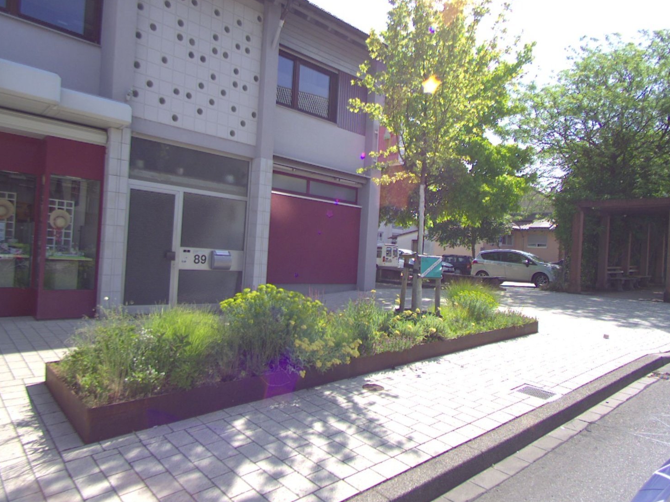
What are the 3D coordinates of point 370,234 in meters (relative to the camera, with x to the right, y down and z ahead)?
(4.44, -2.05, 57.96)

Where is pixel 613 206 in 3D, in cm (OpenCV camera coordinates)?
(910, -142, 1553)

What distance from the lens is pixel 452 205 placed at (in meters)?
15.2

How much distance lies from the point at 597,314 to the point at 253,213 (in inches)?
307

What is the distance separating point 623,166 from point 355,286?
513 inches

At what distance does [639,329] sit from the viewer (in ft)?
28.8

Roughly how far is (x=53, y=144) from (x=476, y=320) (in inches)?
257

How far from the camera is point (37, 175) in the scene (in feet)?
22.3

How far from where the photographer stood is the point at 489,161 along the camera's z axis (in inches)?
588

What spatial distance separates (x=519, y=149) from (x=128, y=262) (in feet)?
43.9

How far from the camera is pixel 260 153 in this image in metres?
9.24

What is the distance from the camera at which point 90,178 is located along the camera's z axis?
660 centimetres

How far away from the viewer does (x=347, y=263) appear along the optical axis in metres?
11.3

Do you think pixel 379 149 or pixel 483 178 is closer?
pixel 379 149

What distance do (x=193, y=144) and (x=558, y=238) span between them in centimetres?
1293

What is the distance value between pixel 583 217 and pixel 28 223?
15.7 m

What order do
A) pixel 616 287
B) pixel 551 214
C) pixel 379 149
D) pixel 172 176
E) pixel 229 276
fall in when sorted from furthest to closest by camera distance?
pixel 616 287 → pixel 551 214 → pixel 229 276 → pixel 172 176 → pixel 379 149

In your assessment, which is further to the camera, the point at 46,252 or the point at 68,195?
the point at 46,252

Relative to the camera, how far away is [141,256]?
719cm

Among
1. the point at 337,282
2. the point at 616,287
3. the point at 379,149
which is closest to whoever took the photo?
the point at 379,149

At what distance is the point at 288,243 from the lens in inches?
395

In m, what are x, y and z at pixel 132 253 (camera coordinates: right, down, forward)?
(-3.30, 0.04, 7.16)

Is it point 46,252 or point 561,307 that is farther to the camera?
point 561,307
